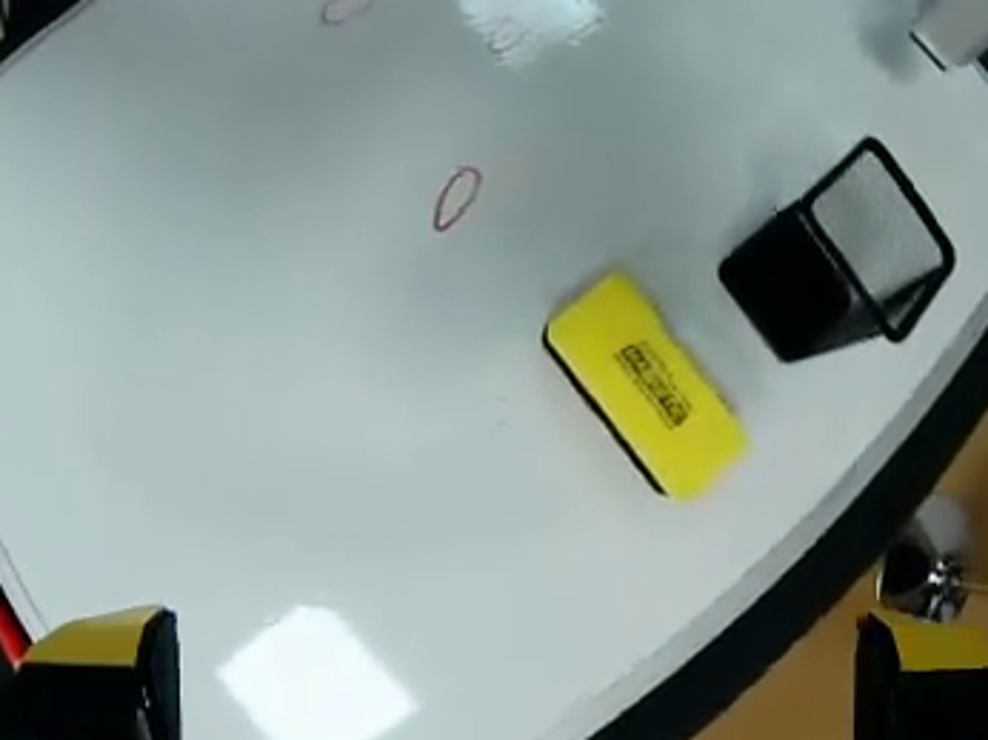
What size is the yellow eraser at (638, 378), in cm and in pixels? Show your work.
Actual size ~ 11.1 cm
Edge pixels: (579, 299), (715, 479)
Size in the image = sqrt((715 - 579)**2 + (479 - 299)**2) = 226 px
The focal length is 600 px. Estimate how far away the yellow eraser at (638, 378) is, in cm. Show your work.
Depth = focal length * actual size / size in the image = 600 * 11.1 / 226 = 29.5 cm
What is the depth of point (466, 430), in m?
0.296
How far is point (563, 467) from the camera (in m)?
0.300
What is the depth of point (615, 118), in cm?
33.4
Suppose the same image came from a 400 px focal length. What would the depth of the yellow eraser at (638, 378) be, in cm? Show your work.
Depth = focal length * actual size / size in the image = 400 * 11.1 / 226 = 19.6 cm
